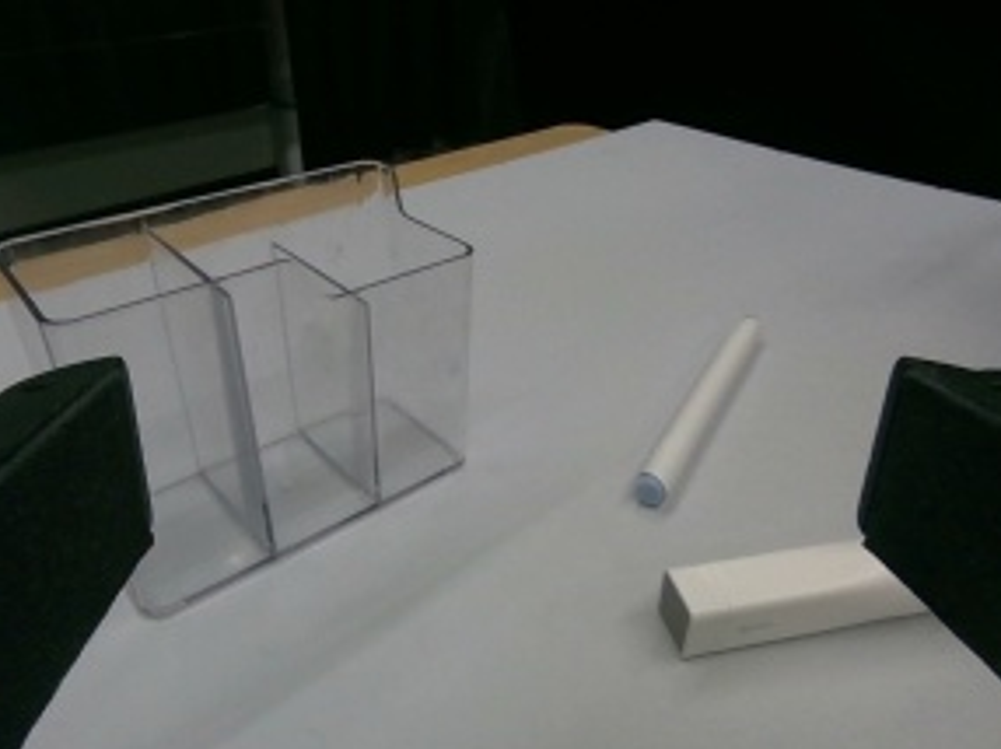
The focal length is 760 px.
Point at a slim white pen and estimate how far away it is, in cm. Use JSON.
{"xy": [670, 463], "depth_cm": 27.6}
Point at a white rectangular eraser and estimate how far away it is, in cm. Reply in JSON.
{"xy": [743, 603], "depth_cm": 21.3}
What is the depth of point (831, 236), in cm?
47.6
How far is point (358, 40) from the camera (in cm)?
241.2
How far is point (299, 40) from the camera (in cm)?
227.7
